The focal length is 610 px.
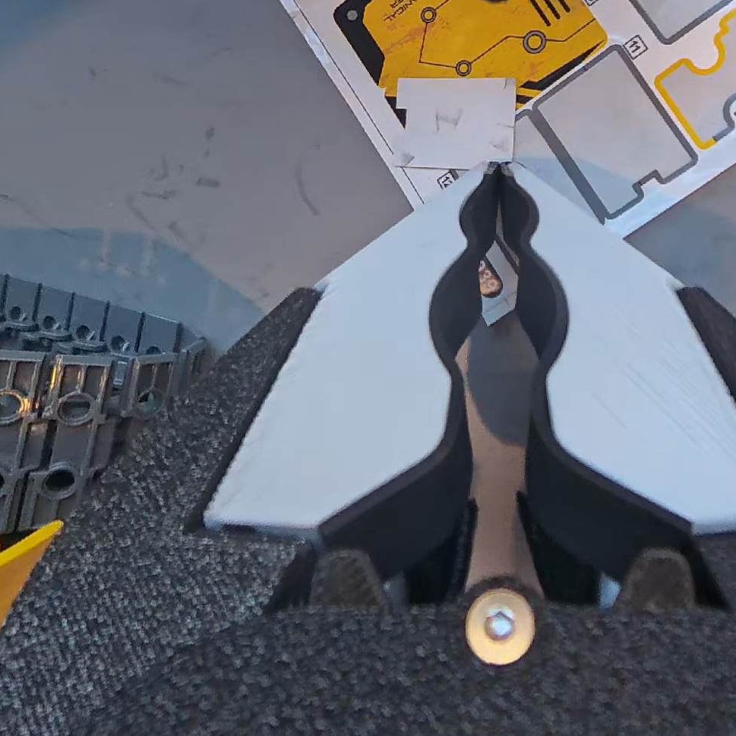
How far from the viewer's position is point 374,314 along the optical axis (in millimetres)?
93

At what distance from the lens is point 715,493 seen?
0.06 m

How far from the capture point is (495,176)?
12.4 cm

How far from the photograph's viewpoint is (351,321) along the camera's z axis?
0.303ft

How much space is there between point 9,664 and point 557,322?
7.1 cm

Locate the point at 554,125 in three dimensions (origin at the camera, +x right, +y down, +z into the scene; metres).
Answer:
(0.045, -0.058, 0.135)

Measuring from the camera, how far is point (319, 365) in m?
0.09

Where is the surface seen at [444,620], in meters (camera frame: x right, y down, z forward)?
(0.007, 0.021, 0.058)

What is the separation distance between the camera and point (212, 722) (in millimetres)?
57

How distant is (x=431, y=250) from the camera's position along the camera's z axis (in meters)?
0.10

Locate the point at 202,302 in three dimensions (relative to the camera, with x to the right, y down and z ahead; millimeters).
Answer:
(-44, -20, 187)

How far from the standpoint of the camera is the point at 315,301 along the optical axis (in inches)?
3.81

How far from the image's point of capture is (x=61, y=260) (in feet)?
0.67
